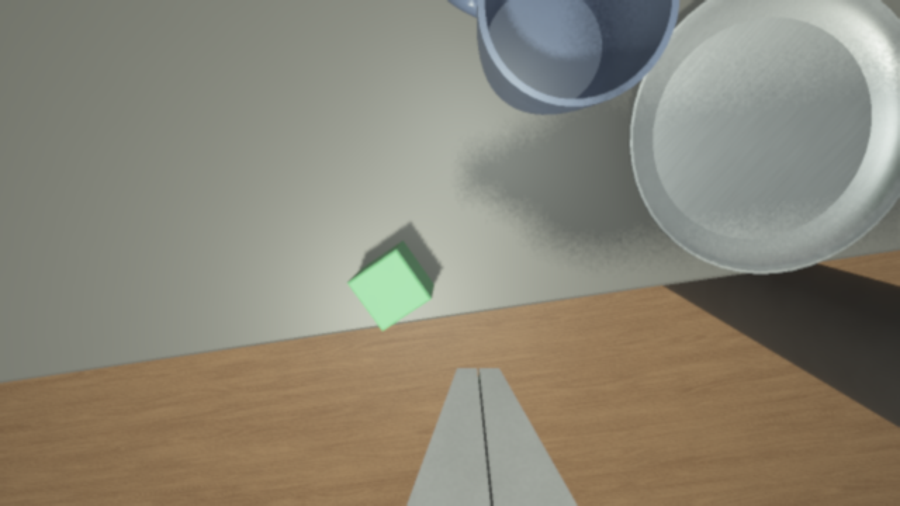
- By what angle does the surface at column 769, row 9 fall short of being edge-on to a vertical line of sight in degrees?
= 69
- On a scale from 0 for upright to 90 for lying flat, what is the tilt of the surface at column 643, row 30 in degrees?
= 2
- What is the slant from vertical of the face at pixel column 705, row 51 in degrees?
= 89
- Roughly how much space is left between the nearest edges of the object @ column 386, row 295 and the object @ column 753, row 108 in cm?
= 12.8
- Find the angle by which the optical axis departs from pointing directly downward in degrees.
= 10
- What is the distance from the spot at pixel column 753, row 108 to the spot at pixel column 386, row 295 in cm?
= 23.1
